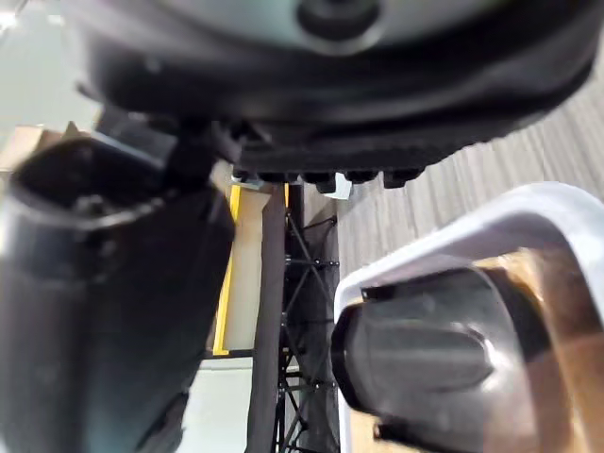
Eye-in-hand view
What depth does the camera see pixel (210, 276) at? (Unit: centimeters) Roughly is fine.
7
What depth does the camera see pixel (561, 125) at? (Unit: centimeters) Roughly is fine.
62
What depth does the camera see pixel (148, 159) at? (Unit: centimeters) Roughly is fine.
5
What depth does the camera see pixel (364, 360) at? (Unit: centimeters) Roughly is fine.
31
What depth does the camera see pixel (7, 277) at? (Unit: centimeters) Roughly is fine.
4
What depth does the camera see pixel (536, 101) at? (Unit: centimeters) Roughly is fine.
5
